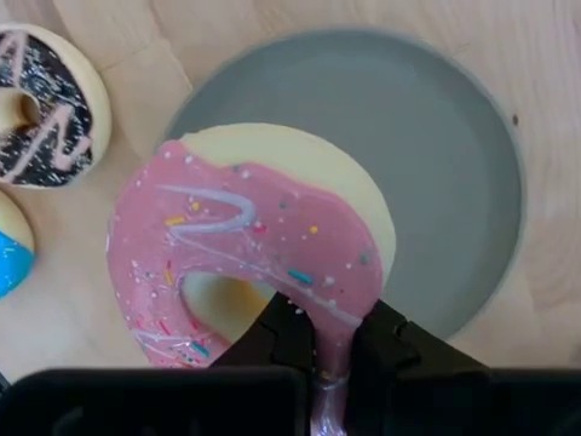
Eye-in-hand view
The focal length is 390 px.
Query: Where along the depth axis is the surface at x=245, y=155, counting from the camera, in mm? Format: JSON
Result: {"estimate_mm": 82}
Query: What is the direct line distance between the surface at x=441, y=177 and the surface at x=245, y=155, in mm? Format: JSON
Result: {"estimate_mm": 158}
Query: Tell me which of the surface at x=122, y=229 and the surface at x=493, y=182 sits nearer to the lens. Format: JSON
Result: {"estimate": "surface at x=122, y=229"}
